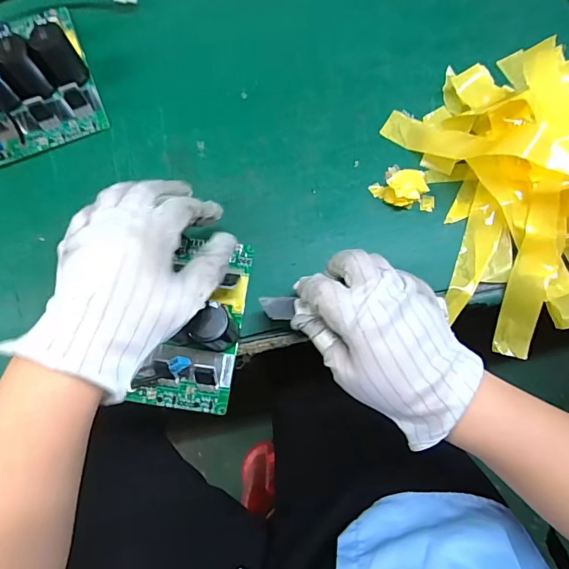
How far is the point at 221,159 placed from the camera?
1.281 feet

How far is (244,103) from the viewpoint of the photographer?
0.402 metres

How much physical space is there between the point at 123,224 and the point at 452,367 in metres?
0.225

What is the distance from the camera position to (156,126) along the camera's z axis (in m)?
0.400

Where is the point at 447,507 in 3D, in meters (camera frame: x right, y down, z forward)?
(0.153, 0.209, 0.403)

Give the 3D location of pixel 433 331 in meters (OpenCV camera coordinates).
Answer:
(0.099, 0.031, 0.284)

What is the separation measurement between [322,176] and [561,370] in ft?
3.220

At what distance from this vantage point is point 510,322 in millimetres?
359

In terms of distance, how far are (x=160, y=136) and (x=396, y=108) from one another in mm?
219

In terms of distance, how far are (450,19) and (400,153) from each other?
153 mm

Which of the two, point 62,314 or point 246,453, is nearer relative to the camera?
point 62,314

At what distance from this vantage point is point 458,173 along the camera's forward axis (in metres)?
0.375

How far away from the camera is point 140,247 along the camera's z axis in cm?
25.2

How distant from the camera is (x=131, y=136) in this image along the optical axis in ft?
1.307

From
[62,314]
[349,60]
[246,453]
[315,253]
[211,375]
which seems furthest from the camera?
[246,453]

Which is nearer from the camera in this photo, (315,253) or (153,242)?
(153,242)

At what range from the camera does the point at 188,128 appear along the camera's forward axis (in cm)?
39.8

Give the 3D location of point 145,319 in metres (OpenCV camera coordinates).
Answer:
(-0.079, 0.020, 0.248)

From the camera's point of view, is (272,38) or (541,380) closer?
(272,38)

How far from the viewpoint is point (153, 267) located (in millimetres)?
252

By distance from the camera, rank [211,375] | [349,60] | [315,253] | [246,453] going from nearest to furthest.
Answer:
1. [211,375]
2. [315,253]
3. [349,60]
4. [246,453]

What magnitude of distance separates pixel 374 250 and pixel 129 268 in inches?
8.02

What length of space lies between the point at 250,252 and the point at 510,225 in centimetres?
21.2
